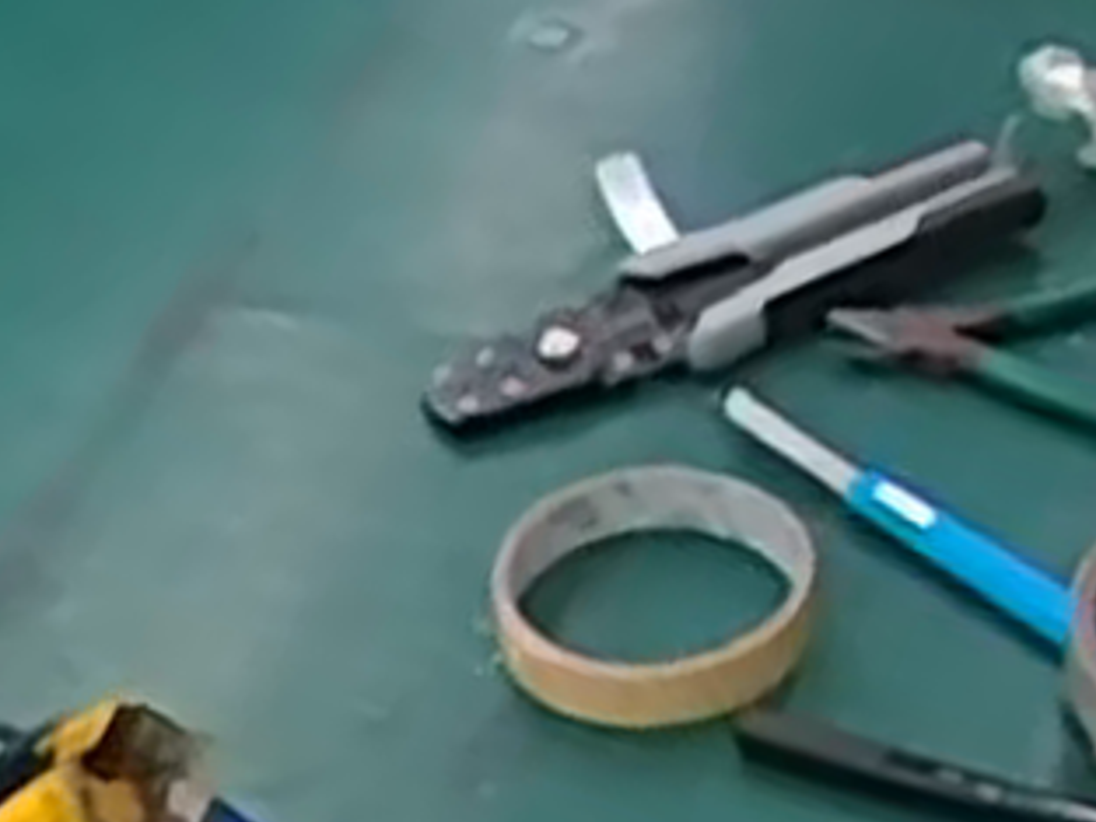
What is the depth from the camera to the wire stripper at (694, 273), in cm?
85.1
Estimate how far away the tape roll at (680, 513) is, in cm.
73.7
